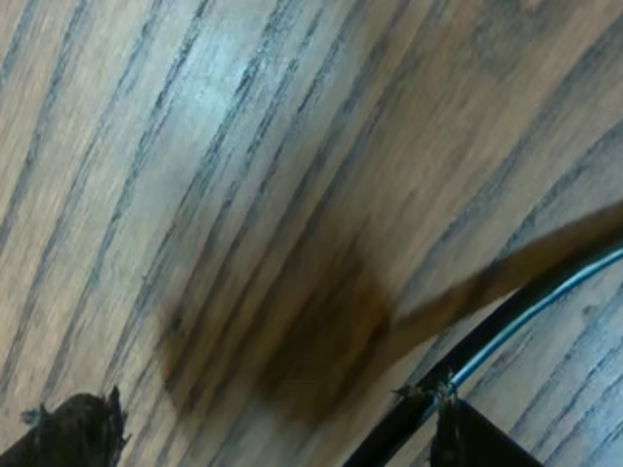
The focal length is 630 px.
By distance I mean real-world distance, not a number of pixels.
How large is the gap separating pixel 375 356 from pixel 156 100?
0.202ft

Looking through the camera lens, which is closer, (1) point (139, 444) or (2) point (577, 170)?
(2) point (577, 170)

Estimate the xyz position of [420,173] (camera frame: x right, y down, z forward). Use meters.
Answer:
(0.019, -0.010, 0.108)

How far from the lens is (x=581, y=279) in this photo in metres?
0.108

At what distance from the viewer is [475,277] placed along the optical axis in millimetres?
112

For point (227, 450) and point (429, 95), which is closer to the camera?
point (429, 95)

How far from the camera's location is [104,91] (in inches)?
4.34

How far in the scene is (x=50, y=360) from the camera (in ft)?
0.413

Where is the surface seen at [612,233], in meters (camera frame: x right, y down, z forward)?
(0.050, 0.000, 0.107)

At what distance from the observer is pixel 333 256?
0.114 metres

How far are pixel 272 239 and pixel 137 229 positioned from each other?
2.6 cm

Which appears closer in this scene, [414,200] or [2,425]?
[414,200]

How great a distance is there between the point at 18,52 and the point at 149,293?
2.00 inches

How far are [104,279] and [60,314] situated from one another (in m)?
0.013

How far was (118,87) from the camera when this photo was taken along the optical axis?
110 millimetres

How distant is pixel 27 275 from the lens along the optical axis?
12.1 cm

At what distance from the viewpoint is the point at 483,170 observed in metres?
0.107

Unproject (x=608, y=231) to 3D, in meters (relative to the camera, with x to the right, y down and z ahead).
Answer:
(0.050, 0.000, 0.107)

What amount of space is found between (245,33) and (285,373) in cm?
6.3

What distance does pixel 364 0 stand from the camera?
102 mm

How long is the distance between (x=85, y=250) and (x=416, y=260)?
0.062 meters
